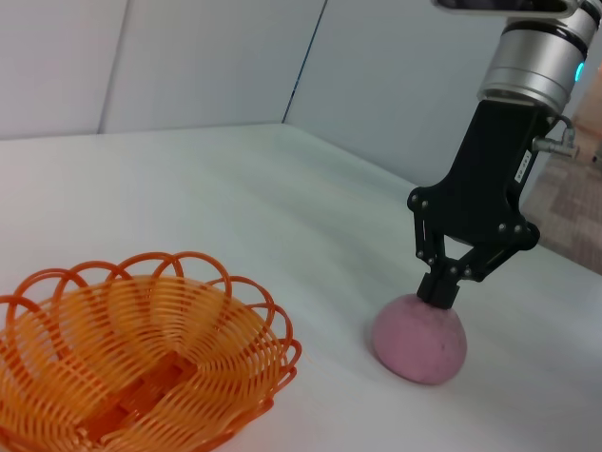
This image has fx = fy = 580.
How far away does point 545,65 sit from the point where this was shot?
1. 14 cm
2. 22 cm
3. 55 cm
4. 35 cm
4.
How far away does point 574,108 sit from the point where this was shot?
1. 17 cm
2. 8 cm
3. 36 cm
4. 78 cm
4.
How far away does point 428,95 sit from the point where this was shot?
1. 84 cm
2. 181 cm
1.
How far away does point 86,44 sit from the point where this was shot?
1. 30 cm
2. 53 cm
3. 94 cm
2.
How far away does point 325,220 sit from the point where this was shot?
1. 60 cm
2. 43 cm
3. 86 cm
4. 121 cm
1.
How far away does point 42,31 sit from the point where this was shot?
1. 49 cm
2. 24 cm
1.
